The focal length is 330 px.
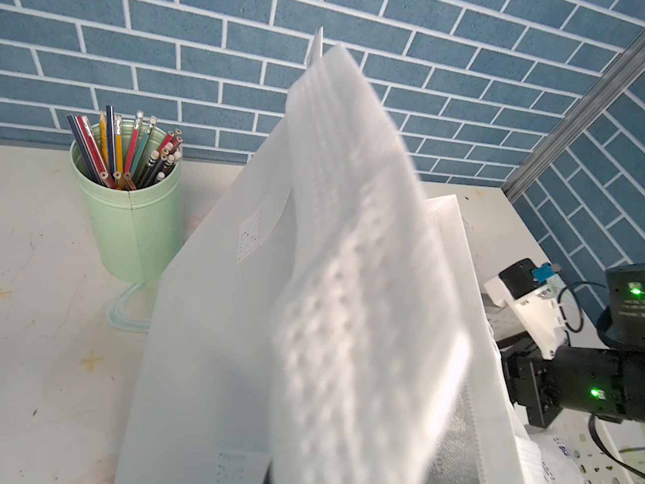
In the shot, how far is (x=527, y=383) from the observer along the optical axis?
0.33 meters

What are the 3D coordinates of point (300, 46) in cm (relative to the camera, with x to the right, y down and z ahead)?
(-3.6, -27.3, 50.2)

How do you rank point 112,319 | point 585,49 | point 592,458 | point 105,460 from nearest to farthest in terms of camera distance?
point 105,460
point 112,319
point 592,458
point 585,49

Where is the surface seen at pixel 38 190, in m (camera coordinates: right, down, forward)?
(-0.408, -0.070, 0.451)

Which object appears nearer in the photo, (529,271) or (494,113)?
(529,271)

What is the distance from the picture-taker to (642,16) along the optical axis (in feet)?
1.97

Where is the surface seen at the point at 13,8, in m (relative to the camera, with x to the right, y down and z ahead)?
(-0.382, -0.270, 0.391)

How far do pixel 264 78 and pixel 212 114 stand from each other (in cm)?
10.5

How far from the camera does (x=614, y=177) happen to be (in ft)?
2.25

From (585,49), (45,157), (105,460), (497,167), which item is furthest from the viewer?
(497,167)

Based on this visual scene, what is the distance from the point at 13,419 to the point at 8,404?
0.02 m

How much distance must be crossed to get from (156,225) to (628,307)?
1.444ft

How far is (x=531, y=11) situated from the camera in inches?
21.63

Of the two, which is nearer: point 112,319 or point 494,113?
point 112,319

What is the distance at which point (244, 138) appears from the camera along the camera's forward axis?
0.59m

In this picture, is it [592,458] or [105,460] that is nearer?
[105,460]

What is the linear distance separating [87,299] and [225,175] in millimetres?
284

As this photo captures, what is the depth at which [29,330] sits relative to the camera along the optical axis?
349 mm

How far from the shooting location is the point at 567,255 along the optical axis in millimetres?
754

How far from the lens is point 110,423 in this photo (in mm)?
326

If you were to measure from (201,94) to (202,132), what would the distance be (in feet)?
0.21

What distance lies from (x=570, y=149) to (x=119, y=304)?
898mm

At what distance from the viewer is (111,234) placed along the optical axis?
35.4cm
